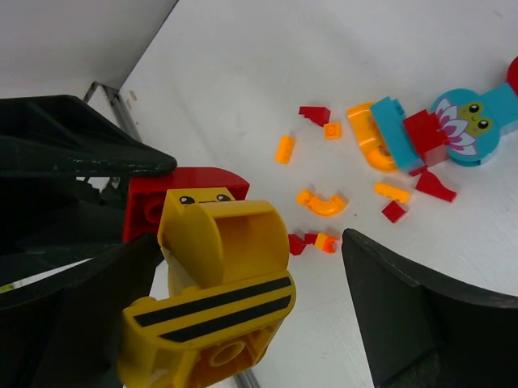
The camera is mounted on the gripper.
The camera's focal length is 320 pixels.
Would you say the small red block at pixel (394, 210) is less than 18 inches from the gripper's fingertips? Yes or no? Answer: yes
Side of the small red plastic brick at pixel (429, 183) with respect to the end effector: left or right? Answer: right
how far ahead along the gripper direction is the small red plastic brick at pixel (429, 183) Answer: 4.2 inches
